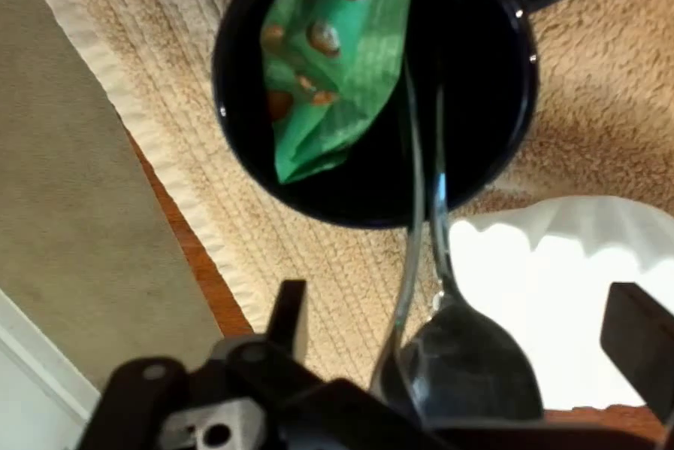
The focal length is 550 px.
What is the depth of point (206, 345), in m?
1.58
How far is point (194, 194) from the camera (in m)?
0.28
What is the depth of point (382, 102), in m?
0.15
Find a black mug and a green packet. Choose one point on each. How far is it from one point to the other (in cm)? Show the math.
Black mug: pixel (357, 196), depth: about 16.9 cm
Green packet: pixel (333, 26), depth: about 14.0 cm
Gap in the image plane: about 4.1 cm
Depth gap = 16.9 - 14.0 = 2.9 cm
Straight-line distance = sqrt(gap in the image plane^2 + depth gap^2) = sqrt(4.1^2 + 2.9^2) = 5.0 cm
